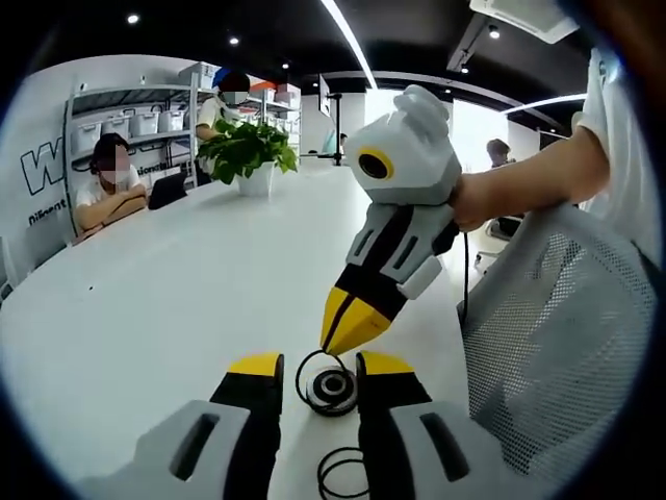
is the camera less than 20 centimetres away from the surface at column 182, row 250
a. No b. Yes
a. No
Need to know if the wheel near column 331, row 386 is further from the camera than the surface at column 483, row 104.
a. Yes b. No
b. No
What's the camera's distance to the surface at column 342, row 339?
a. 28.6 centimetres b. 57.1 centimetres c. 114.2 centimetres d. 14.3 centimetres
d. 14.3 centimetres
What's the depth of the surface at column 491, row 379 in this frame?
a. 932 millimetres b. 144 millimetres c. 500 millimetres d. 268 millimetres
b. 144 millimetres
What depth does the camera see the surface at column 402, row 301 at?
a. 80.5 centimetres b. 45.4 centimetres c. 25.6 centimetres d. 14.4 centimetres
d. 14.4 centimetres
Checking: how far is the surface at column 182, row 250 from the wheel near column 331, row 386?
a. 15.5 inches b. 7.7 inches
a. 15.5 inches
